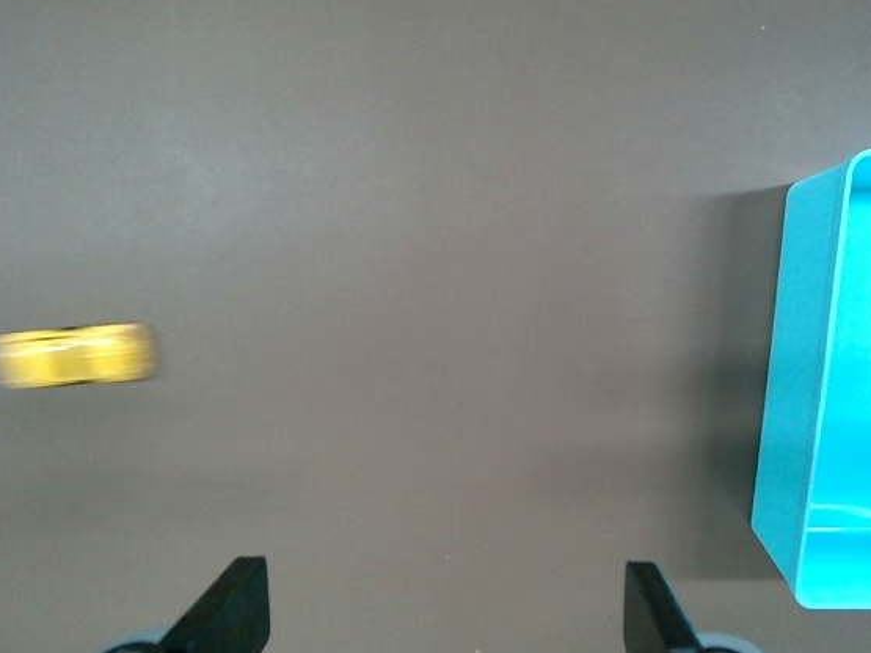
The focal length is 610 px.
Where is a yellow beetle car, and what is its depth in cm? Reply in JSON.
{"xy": [88, 352], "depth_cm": 50.2}
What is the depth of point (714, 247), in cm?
49.4
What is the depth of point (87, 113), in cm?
47.4
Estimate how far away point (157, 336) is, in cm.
50.4
